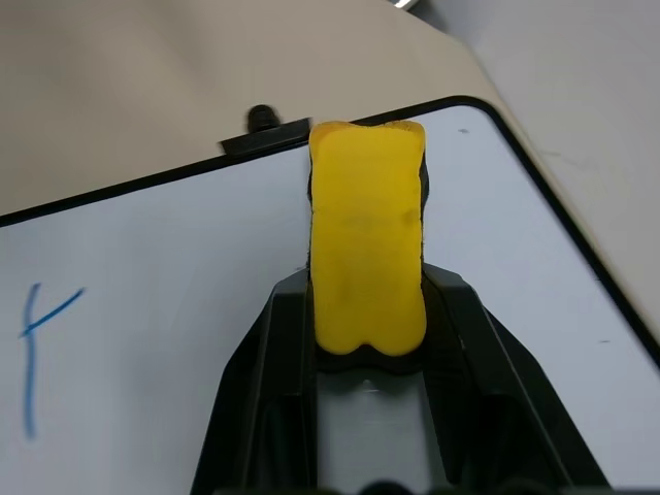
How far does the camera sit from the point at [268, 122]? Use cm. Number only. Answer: 14.0
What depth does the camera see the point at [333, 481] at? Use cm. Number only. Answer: 8.9
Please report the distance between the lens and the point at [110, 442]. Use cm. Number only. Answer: 10.0
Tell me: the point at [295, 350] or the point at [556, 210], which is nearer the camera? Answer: point at [295, 350]
